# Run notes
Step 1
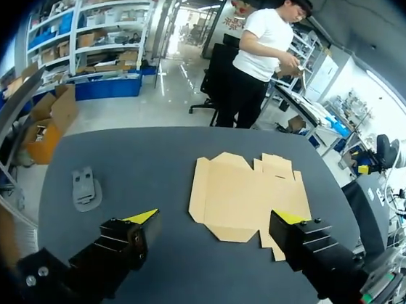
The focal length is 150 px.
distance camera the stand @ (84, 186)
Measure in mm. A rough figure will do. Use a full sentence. The stand @ (84, 186) appears at a camera distance of 266 millimeters.
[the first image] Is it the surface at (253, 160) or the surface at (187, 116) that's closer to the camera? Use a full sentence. Of the two, the surface at (253, 160) and the surface at (187, 116), the one nearest the camera is the surface at (253, 160).
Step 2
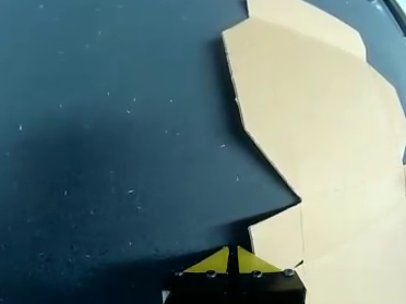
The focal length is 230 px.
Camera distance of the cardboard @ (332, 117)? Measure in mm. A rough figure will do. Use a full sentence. The camera is separated from the cardboard @ (332, 117) by 160 millimeters.
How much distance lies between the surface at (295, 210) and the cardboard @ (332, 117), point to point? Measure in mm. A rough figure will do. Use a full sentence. Measured point to point, the surface at (295, 210) and the cardboard @ (332, 117) are 87 millimeters apart.
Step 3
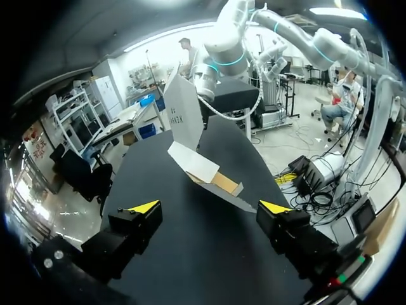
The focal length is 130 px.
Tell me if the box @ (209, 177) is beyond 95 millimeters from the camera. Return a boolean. true
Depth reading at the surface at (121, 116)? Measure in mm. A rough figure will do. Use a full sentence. The camera sees the surface at (121, 116) at a depth of 1432 millimeters.
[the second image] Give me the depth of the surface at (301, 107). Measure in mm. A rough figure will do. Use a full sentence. The z-distance from the camera to the surface at (301, 107) is 148 millimeters.
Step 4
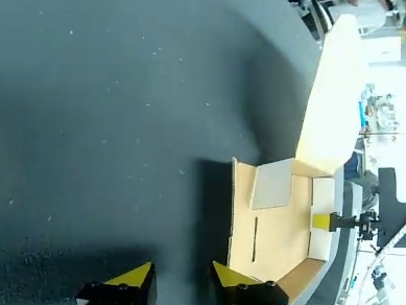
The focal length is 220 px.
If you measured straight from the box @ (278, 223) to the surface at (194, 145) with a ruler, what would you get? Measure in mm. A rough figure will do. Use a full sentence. The straight-line distance between the box @ (278, 223) and the surface at (194, 145) is 152 millimeters.
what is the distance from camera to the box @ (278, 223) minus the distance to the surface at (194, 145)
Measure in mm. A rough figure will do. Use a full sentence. With the surface at (194, 145) set to zero depth, the box @ (278, 223) sits at 85 millimeters.
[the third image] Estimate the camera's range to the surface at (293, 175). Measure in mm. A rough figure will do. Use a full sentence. The range from the camera to the surface at (293, 175) is 1129 millimeters.
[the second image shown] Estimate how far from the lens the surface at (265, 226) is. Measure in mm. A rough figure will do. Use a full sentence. In camera coordinates, the surface at (265, 226) has a depth of 113 millimeters.
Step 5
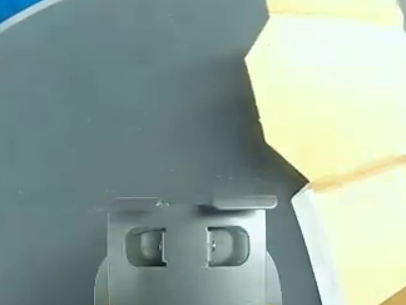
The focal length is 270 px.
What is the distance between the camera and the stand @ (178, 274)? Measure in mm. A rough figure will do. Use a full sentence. The stand @ (178, 274) lies at roughly 86 millimeters from the camera.
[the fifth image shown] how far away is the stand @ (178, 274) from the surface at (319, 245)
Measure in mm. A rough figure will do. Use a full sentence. As the crow flies, the surface at (319, 245) to the stand @ (178, 274) is 158 millimeters.
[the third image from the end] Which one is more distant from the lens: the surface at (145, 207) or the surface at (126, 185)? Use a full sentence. Comparing the surface at (126, 185) and the surface at (145, 207), the more distant object is the surface at (126, 185).
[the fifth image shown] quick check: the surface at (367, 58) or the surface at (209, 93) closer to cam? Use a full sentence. The surface at (367, 58) and the surface at (209, 93) differ in depth, and the closer of them is the surface at (367, 58).
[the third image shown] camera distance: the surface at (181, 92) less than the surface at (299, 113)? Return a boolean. true
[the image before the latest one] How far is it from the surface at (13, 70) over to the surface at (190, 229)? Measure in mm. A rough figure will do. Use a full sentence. The vector from the surface at (13, 70) to the surface at (190, 229) has a length of 142 millimeters.
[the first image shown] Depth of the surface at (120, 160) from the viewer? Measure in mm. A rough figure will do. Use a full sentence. The distance from the camera to the surface at (120, 160) is 365 millimeters.
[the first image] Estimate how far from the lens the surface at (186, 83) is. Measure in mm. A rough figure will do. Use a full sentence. From where the picture was taken, the surface at (186, 83) is about 2536 millimeters away.
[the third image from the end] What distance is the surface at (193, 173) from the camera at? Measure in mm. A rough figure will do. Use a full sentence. Relative to the camera, the surface at (193, 173) sits at a depth of 220 millimeters.
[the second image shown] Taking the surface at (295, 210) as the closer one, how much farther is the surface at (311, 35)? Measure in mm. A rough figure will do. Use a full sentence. Compared with the surface at (295, 210), the surface at (311, 35) is farther from the lens by 62 millimeters.
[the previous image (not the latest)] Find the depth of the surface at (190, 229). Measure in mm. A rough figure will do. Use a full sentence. The surface at (190, 229) sits 139 millimeters from the camera.
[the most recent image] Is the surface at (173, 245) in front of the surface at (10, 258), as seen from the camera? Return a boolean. true
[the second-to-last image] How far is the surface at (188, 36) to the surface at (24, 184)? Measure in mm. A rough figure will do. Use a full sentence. The distance of the surface at (188, 36) from the surface at (24, 184) is about 149 millimeters.
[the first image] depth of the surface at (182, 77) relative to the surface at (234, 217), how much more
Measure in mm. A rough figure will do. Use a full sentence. The depth gap between the surface at (234, 217) and the farther surface at (182, 77) is 2354 millimeters.
